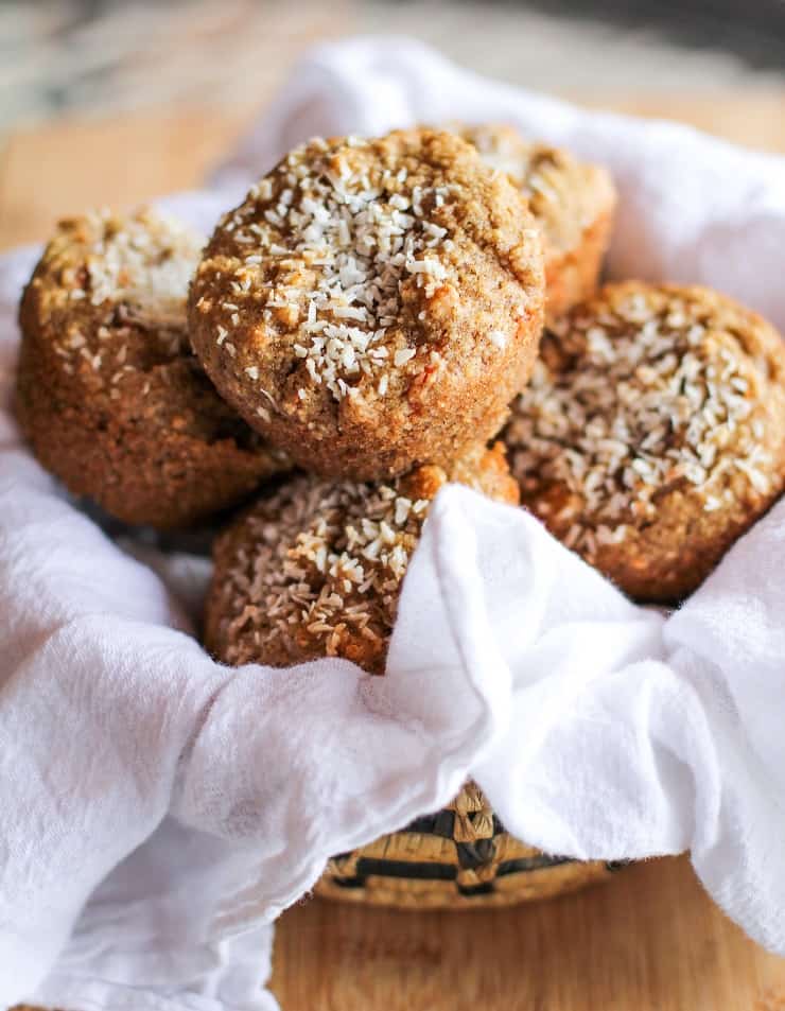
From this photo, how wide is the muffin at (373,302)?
69mm
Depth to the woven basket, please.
376mm
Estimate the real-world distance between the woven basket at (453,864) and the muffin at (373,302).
118mm
